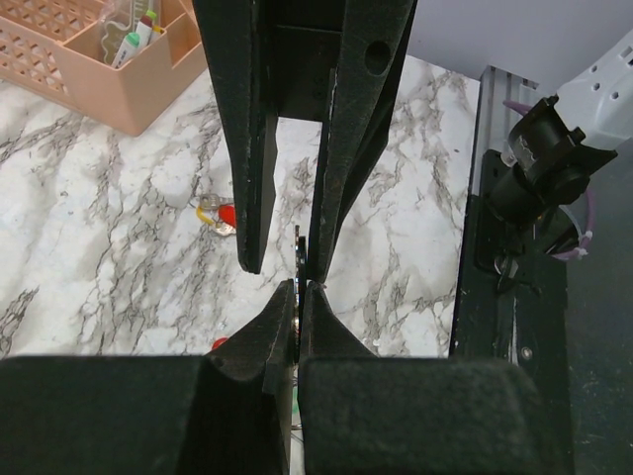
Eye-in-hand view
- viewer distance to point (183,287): 36.2 centimeters
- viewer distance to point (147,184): 41.2 centimeters
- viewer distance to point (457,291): 42.6 centimeters
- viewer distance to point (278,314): 10.8 centimeters
